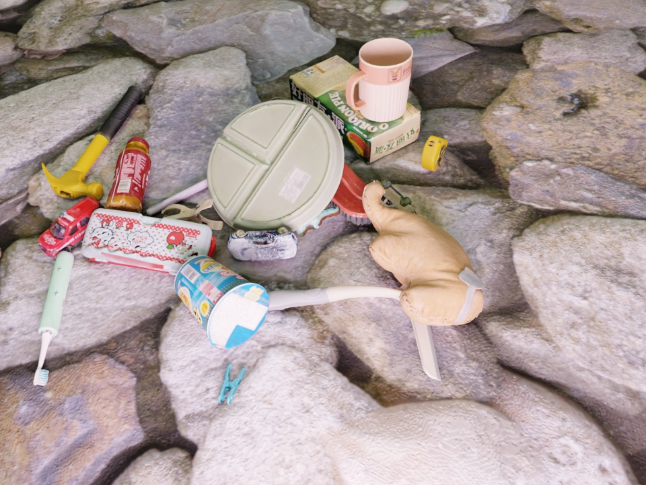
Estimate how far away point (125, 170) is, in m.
1.004
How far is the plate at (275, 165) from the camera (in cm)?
96.0
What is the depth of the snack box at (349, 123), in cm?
109.9
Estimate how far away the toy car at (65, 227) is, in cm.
97.9
